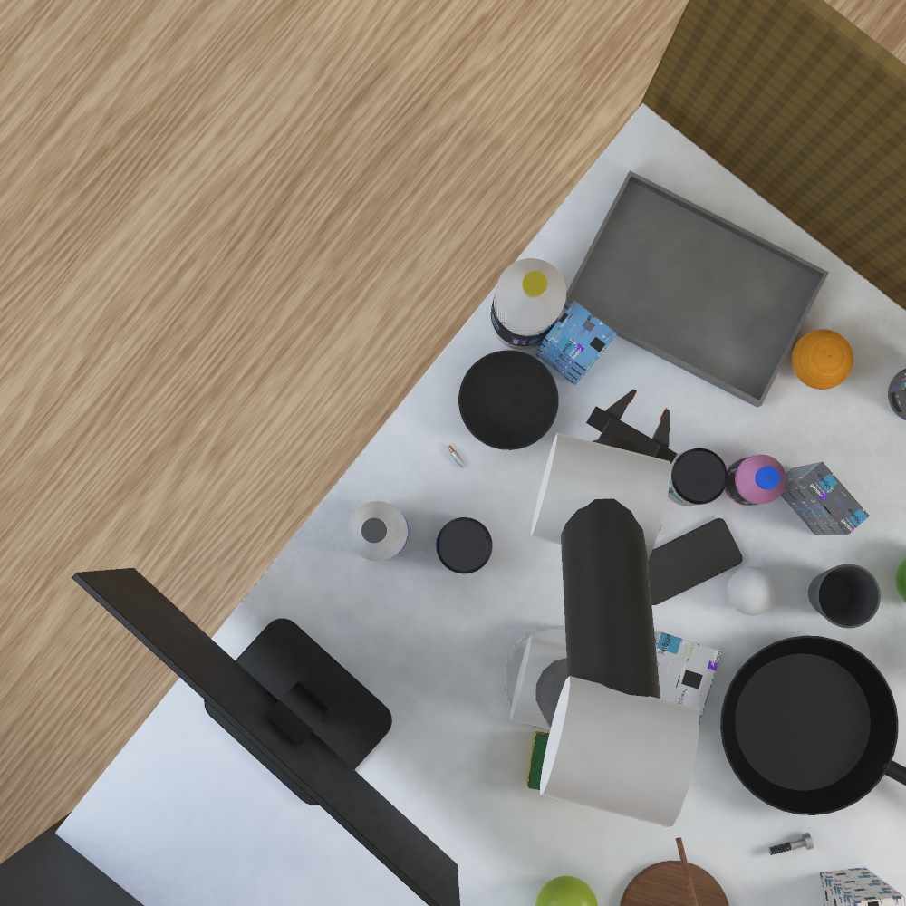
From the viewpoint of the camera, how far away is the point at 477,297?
3.202 metres

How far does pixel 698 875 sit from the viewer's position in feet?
7.443

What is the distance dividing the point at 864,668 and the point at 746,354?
45.6 centimetres

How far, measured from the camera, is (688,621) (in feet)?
7.549

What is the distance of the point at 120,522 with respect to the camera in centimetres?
317.1

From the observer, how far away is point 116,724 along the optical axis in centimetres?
315.1

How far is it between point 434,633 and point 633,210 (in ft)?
2.123

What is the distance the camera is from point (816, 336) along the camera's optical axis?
226.0 cm

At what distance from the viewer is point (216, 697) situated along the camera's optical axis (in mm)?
1864

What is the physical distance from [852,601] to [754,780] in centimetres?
27.8

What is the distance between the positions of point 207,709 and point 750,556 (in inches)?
30.37

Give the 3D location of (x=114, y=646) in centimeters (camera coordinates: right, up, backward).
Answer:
(-63.8, -36.5, -315.8)

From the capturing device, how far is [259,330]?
3194 millimetres

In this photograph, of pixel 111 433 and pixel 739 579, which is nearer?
pixel 739 579

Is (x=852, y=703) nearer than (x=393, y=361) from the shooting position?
Yes

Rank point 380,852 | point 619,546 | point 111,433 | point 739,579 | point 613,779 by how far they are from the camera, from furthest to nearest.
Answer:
point 111,433 > point 739,579 > point 380,852 > point 619,546 > point 613,779

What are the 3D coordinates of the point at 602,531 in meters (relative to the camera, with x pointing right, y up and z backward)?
(0.144, -0.076, -1.615)
